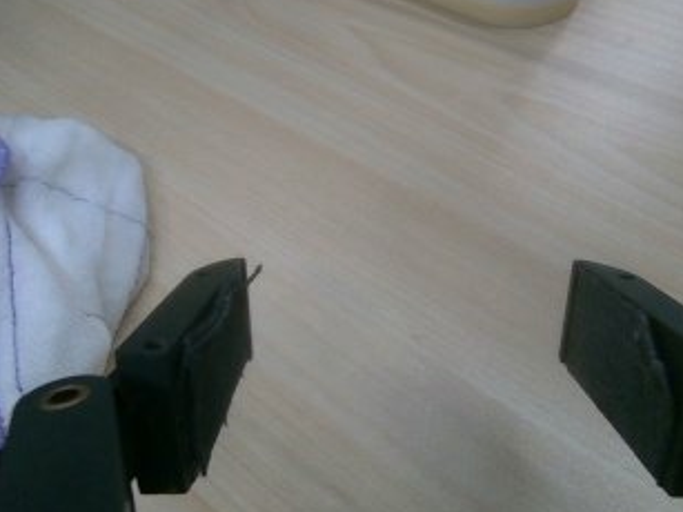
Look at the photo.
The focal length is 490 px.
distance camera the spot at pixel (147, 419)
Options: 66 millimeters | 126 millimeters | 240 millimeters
66 millimeters

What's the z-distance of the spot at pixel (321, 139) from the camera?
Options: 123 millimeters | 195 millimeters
195 millimeters

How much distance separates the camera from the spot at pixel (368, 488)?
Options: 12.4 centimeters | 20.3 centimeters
12.4 centimeters

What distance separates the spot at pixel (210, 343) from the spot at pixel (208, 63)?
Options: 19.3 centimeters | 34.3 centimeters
19.3 centimeters

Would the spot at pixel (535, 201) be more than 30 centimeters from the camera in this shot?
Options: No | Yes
No

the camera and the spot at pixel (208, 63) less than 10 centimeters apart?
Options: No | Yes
No

